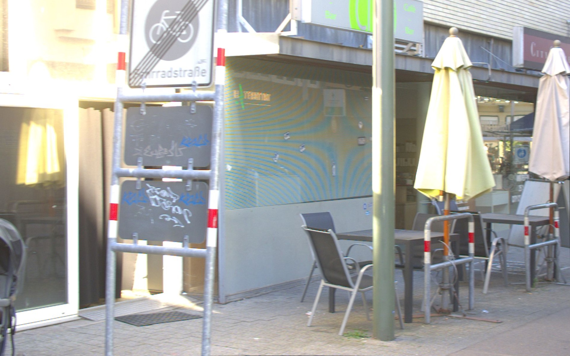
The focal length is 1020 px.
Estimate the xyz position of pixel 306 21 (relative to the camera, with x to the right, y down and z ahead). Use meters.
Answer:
(0.23, -1.50, 10.04)

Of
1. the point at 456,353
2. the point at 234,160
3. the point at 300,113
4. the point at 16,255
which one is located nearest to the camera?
the point at 16,255

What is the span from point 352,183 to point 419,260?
2210 millimetres

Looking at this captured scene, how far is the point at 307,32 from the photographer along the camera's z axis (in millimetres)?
11338

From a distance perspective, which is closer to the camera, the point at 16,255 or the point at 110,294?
the point at 16,255

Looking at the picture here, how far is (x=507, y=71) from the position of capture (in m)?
16.0

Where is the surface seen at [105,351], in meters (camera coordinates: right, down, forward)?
(-1.37, 1.35, 7.82)

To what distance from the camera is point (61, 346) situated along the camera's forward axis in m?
8.00

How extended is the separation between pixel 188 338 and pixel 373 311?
86.6 inches

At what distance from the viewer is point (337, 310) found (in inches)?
385

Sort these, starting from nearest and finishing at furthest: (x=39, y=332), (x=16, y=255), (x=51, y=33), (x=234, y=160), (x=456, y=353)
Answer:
1. (x=16, y=255)
2. (x=456, y=353)
3. (x=39, y=332)
4. (x=234, y=160)
5. (x=51, y=33)

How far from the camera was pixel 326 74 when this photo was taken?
11705mm

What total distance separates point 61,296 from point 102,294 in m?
0.67

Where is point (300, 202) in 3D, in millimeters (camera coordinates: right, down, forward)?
(191, 302, 11194)

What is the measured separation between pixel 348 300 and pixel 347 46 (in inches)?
126

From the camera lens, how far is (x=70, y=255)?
8.89m

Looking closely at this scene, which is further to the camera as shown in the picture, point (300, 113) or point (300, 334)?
point (300, 113)

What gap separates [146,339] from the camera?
8370 millimetres

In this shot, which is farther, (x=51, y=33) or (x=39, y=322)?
(x=51, y=33)

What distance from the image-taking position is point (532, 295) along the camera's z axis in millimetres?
11087

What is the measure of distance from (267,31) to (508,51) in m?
6.63

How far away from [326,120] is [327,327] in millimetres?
3297

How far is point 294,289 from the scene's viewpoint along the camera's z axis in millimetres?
11119
